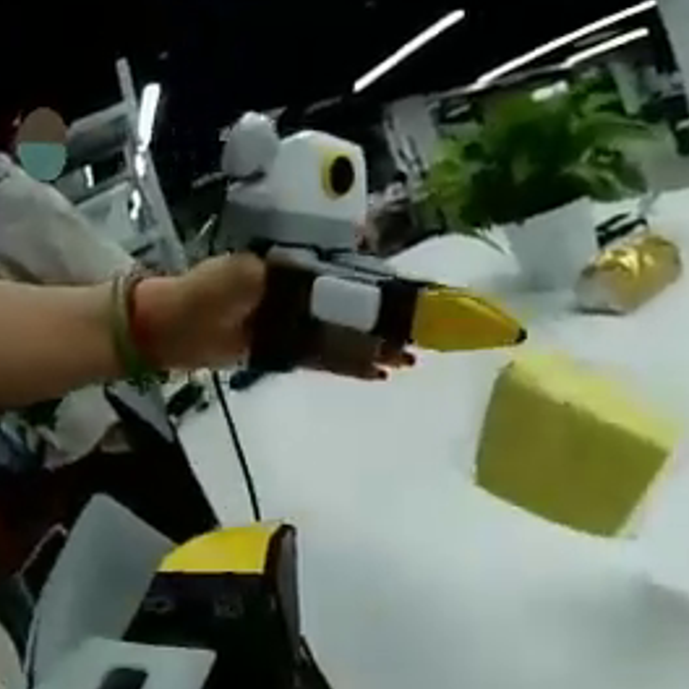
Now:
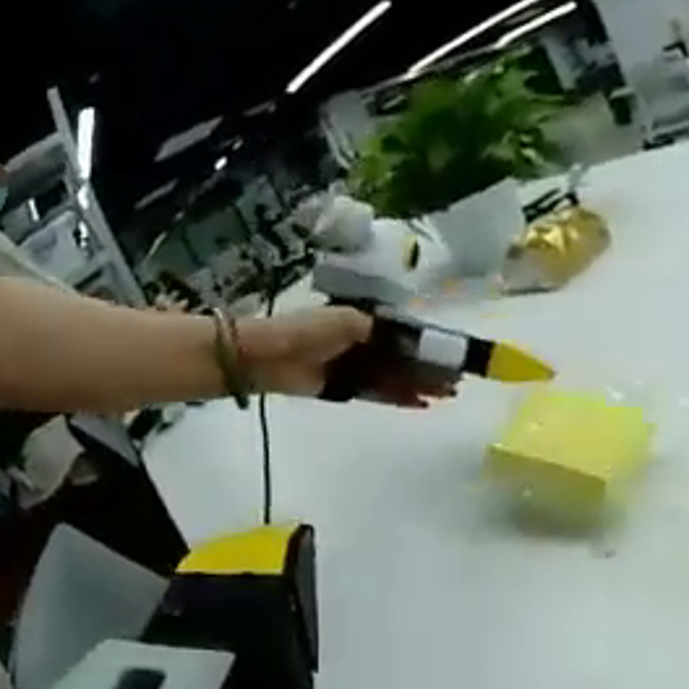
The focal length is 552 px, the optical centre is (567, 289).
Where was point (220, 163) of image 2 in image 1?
hidden
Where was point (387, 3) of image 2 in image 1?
[462, 12]
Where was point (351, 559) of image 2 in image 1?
[403, 560]
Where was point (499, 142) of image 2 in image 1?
[578, 161]
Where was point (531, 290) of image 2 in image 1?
[600, 311]
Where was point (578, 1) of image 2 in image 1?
[649, 28]
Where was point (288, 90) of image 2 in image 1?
[354, 88]
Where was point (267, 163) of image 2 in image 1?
hidden
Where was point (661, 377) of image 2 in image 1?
out of view
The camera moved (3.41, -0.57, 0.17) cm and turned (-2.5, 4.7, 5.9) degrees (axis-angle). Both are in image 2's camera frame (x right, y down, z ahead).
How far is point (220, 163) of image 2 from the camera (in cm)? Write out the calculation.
In image 1: hidden, so can't triangulate
Depth by eye ≈ 478.2 cm
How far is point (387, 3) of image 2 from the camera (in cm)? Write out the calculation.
In image 1: (462, 12)
Lens distortion: too large to triangulate
Depth by eye ≈ 477.4 cm
